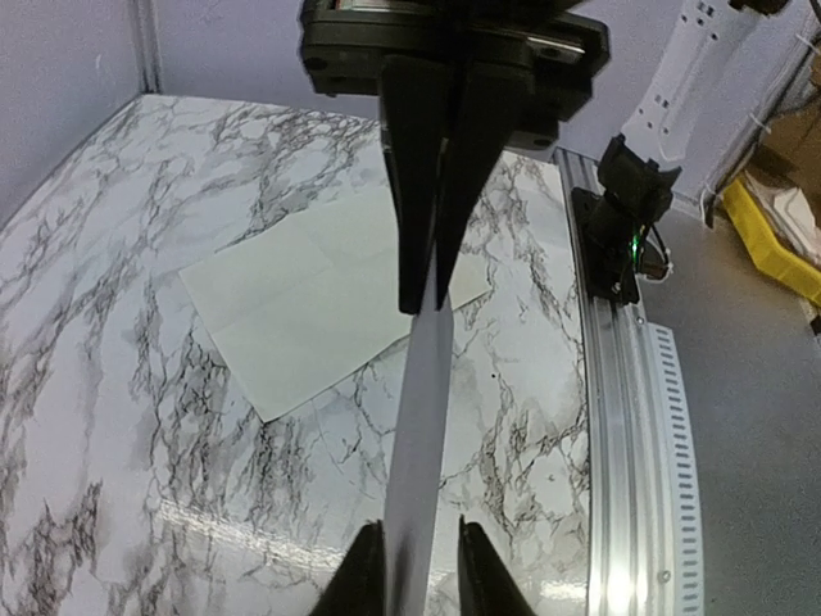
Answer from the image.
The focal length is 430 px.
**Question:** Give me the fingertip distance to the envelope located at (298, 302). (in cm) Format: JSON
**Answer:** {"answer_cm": 31.7}

